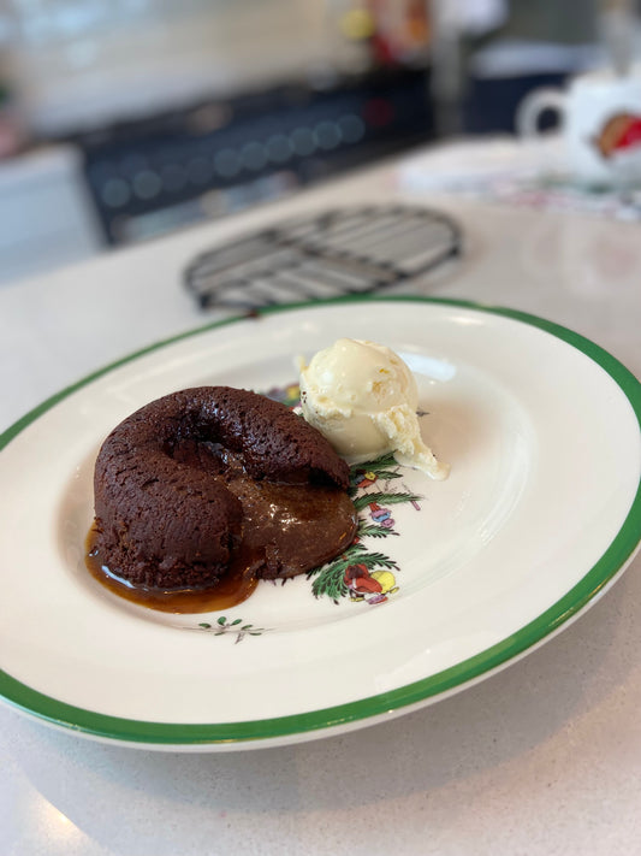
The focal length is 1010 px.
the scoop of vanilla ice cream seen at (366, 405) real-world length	6.1 centimetres
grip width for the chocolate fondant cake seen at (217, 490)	8.1 centimetres
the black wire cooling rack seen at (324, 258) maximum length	14.3 centimetres
